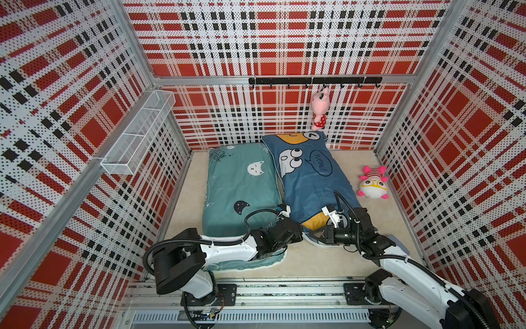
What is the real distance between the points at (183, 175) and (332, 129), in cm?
91.4
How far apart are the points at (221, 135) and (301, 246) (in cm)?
77.1
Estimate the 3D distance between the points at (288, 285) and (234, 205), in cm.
38.7
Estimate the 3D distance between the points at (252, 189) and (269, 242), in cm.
35.3
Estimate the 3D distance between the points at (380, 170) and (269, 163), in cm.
57.9
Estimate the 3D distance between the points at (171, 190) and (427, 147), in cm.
127.8
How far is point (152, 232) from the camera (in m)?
0.93
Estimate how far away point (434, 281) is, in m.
0.47
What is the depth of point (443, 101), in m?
0.79
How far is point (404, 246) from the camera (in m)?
0.81
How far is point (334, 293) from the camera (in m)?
0.76
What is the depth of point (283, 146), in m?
1.08
